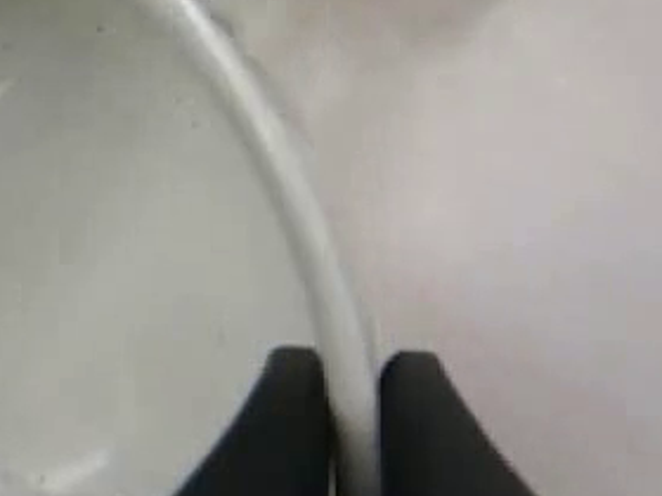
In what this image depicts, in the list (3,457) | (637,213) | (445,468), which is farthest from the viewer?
(637,213)

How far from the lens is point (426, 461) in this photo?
3.69 inches

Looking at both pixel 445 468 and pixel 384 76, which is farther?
pixel 384 76

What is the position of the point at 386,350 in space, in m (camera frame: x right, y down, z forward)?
(0.013, 0.024, 0.283)

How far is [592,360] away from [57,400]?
0.471ft

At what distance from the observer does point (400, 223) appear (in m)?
0.288

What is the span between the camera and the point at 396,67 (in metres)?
0.296

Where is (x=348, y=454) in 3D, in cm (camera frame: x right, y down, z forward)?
(0.2, 1.8, 10.7)

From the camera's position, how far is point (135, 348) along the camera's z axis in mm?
163

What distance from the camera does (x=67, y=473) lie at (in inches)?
6.61

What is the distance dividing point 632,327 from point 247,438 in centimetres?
19.0

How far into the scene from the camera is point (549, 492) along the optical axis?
0.269m

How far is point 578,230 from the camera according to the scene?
27.9 cm

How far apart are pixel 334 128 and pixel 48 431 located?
145 millimetres

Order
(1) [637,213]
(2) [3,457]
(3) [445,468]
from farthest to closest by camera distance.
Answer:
1. (1) [637,213]
2. (2) [3,457]
3. (3) [445,468]

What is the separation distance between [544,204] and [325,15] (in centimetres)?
7.7

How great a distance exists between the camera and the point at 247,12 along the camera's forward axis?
12.11 inches

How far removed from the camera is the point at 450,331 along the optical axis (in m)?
0.280

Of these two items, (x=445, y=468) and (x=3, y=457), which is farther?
(x=3, y=457)

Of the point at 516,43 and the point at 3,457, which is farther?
the point at 516,43

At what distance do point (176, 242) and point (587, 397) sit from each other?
0.141 m

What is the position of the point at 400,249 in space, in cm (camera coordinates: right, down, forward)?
(1.7, 0.0, 28.6)
